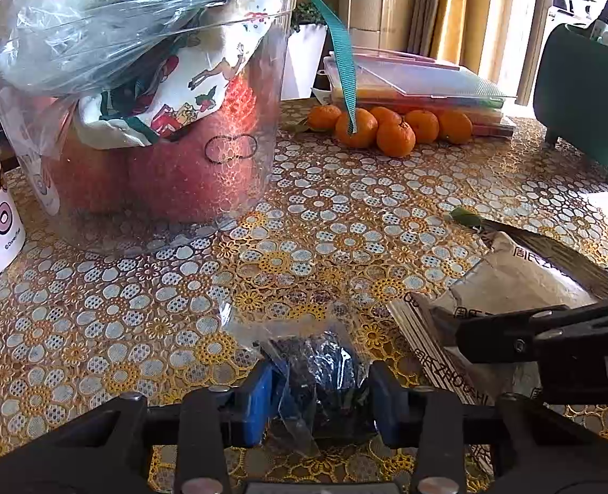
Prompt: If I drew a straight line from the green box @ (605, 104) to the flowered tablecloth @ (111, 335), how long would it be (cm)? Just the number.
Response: 45.3

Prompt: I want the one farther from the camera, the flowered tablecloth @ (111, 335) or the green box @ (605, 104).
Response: green box

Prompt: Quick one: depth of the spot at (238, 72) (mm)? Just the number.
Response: 240

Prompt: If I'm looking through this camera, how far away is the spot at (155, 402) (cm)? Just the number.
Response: 16.3

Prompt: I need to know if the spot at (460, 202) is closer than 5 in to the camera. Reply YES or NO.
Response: NO

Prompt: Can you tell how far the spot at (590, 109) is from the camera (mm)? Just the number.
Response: 317

